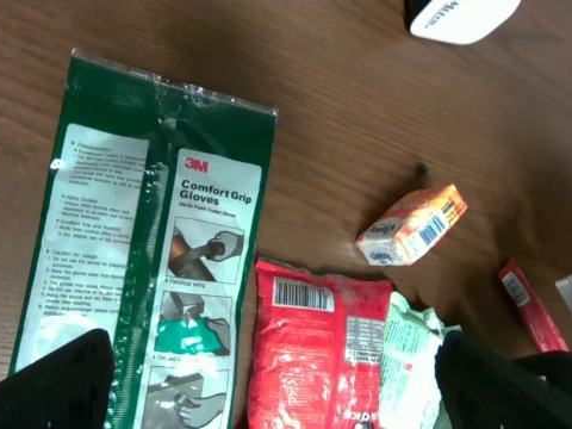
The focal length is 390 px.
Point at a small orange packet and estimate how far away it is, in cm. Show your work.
Location: (418, 219)
Edge pixels: (370, 264), (455, 187)
Span in pixels = √((455 - 370)² + (264 - 187)²) = 115 px
Physical span ≈ 8.7 cm
Distance from the camera = focal length × physical span / span in pixels = 390 × 8.7 / 115 = 29.5 cm
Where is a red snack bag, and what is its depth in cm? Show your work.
Location: (318, 341)
Edge pixels: (254, 344), (380, 352)
Span in pixels = √((380 - 254)² + (352 - 344)²) = 126 px
Physical span ≈ 8.9 cm
Distance from the camera = focal length × physical span / span in pixels = 390 × 8.9 / 126 = 27.5 cm
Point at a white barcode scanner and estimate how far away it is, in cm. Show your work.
Location: (451, 22)
Edge pixels: (408, 22), (503, 22)
Span in pixels = 503 - 408 = 95 px
Physical span ≈ 8.3 cm
Distance from the camera = focal length × physical span / span in pixels = 390 × 8.3 / 95 = 34.1 cm
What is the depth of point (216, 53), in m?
0.288
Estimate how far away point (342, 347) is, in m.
0.264
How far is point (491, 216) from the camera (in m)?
0.379
